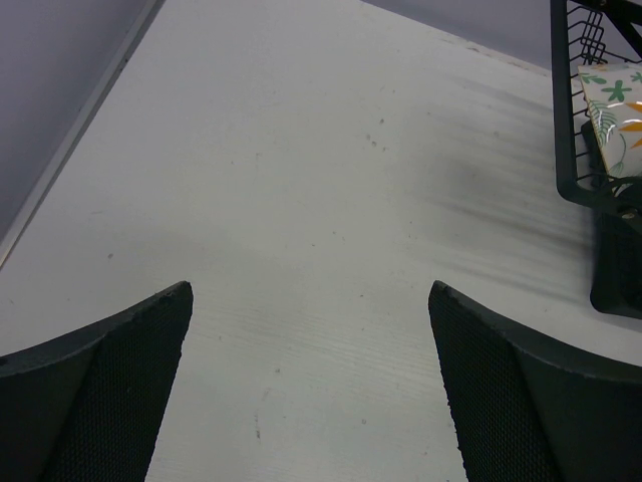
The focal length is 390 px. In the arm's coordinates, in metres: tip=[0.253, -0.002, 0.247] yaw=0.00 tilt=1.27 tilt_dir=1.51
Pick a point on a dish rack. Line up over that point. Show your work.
Dish rack: pixel (589, 186)
Spot straight below the gripper: (267, 374)
Error right in the image ≈ 0.240 m
Error up in the image ≈ 0.132 m
Image right, in the arm's axes = (cos(yaw), sin(yaw)) = (cos(0.00), sin(0.00)) = (1.000, 0.000)
Image up, in the arm's axes = (-sin(yaw), cos(yaw)) = (0.000, 1.000)
Move = error right * image right + error up * image up = 0.240 * (1.000, 0.000) + 0.132 * (0.000, 1.000) = (0.240, 0.132) m
Goal = tip + move = (0.253, -0.002) + (0.240, 0.132) = (0.493, 0.130) m
Length of the move = sqrt(0.240^2 + 0.132^2) = 0.274 m
Already lined up (within 0.02 m)? 0.274 >= 0.02, so no
